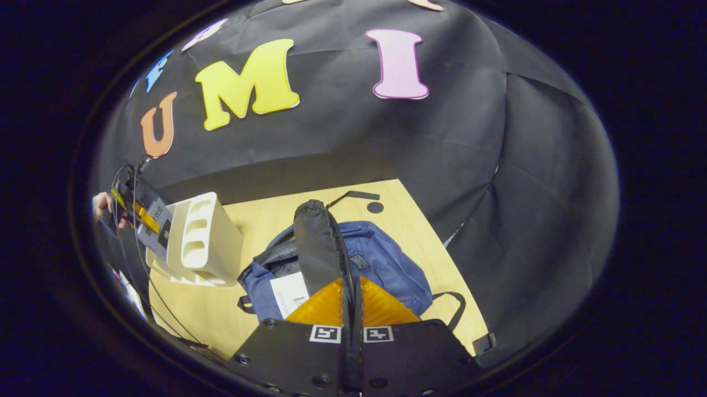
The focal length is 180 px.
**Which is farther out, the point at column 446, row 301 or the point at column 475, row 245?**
point at column 475, row 245

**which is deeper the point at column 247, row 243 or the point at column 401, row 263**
point at column 247, row 243

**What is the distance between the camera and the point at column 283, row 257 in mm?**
412

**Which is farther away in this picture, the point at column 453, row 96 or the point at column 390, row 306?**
point at column 453, row 96

